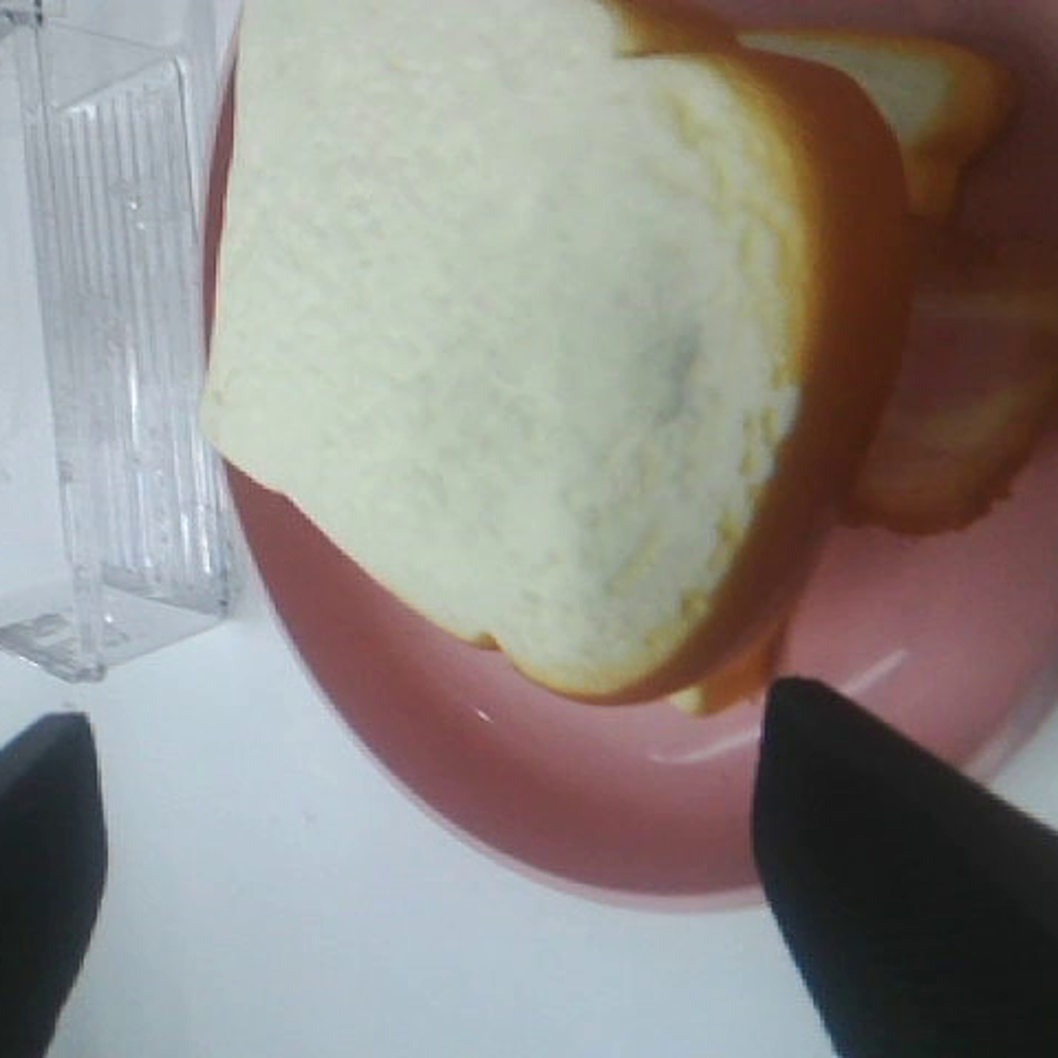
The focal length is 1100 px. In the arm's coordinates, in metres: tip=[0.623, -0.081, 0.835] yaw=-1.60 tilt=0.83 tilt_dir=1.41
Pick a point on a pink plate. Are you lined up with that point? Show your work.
Pink plate: pixel (953, 633)
Where the gripper would land if lowered vertically: (819, 575)
Error right in the picture ≈ 0.023 m
Error up in the picture ≈ -0.002 m
Picture right, in the arm's axes = (cos(yaw), sin(yaw)) = (cos(-1.60), sin(-1.60)) = (-0.029, -1.000)
Picture up, in the arm's axes = (-sin(yaw), cos(yaw)) = (1.000, -0.029)
Move = error right × picture right + error up × picture up = 0.023 × (-0.029, -1.000) + (-0.002) × (1.000, -0.029) = (-0.003, -0.023) m
Target = tip + move = (0.623, -0.081) + (-0.003, -0.023) = (0.620, -0.104) m
Length of the move = √((-0.003)² + (-0.023)²) = 0.023 m
Lined up (within 0.02 m)? 0.023 ≥ 0.02, so no
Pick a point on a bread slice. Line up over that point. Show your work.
Bread slice: pixel (944, 98)
Where the gripper would land if lowered vertically: (819, 575)
Error right in the picture ≈ 0.016 m
Error up in the picture ≈ 0.073 m
Picture right, in the arm's axes = (cos(yaw), sin(yaw)) = (cos(-1.60), sin(-1.60)) = (-0.029, -1.000)
Picture up, in the arm's axes = (-sin(yaw), cos(yaw)) = (1.000, -0.029)
Move = error right × picture right + error up × picture up = 0.016 × (-0.029, -1.000) + 0.073 × (1.000, -0.029) = (0.073, -0.018) m
Target = tip + move = (0.623, -0.081) + (0.073, -0.018) = (0.696, -0.099) m
Length of the move = √(0.073² + (-0.018)²) = 0.075 m
Lined up before moving (within 0.02 m)? 0.075 ≥ 0.02, so no
